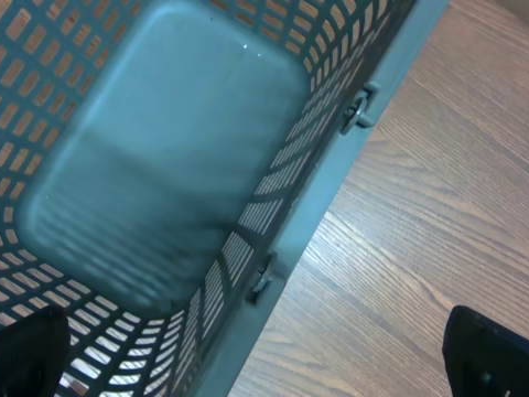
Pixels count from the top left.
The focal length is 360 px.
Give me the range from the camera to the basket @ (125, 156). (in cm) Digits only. 43.6
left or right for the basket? left
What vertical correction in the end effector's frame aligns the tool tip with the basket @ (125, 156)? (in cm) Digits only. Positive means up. -7.1
